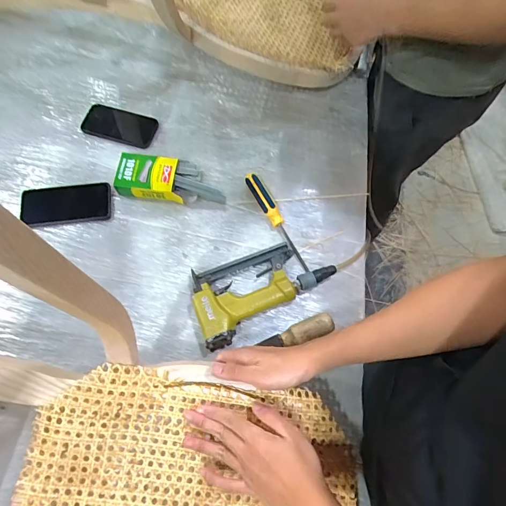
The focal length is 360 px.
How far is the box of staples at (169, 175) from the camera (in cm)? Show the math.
Edges: (113, 182), (225, 196)
True span across the line of sight ≈ 21.7 cm
Apparent span = √((225 − 113)² + (196 − 182)²) = 113 px
Distance = focal length × true span ÷ apparent span = 360 × 21.7 ÷ 113 = 69.1 cm
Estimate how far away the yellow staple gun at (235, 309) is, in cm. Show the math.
Edges: (195, 315), (337, 270)
True span across the line of sight ≈ 25.7 cm
Apparent span = √((337 − 195)² + (315 − 270)²) = 149 px
Distance = focal length × true span ÷ apparent span = 360 × 25.7 ÷ 149 = 62.1 cm
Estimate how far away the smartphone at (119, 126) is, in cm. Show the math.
Edges: (84, 117), (155, 135)
True span across the line of sight ≈ 14.8 cm
Apparent span = √((155 − 84)² + (135 − 117)²) = 73 px
Distance = focal length × true span ÷ apparent span = 360 × 14.8 ÷ 73 = 73.0 cm
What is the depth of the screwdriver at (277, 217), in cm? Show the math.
Edges: (248, 173), (308, 271)
True span across the line of sight ≈ 21.3 cm
Apparent span = √((308 − 248)² + (271 − 173)²) = 115 px
Distance = focal length × true span ÷ apparent span = 360 × 21.3 ÷ 115 = 66.7 cm
